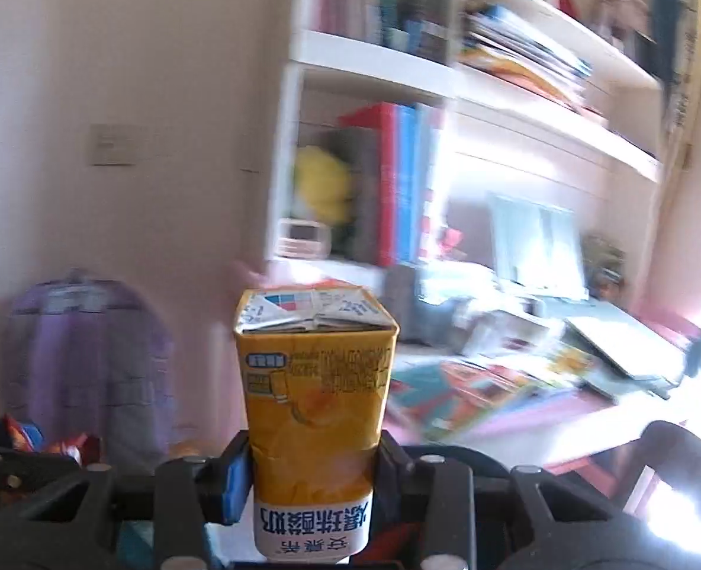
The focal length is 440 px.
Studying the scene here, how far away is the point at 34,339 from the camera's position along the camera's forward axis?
64.4 centimetres

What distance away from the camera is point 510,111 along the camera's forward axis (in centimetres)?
82.5

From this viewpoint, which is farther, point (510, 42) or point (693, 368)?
point (510, 42)

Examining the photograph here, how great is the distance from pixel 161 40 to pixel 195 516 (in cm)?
91.7

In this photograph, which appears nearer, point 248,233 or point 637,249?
point 248,233

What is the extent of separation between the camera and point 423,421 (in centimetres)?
42.7

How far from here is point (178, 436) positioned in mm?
904

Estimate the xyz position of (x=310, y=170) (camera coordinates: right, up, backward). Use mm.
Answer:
(-66, 196, -740)

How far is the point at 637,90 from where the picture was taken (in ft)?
3.530

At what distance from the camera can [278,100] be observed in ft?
2.221

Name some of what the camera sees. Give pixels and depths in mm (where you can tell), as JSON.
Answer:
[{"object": "yellow drink carton", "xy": [314, 403], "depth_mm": 99}, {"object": "wrapper", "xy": [74, 447]}]

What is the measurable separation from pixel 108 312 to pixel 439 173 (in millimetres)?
644

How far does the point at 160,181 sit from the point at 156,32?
1.039ft

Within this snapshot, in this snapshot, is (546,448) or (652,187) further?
(652,187)

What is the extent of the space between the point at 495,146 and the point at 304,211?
22.12 inches

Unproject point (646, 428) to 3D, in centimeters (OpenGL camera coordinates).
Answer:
(40.7, -17.8, -47.6)

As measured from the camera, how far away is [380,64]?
67.7 cm

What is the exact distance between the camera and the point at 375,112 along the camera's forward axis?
71.2 centimetres
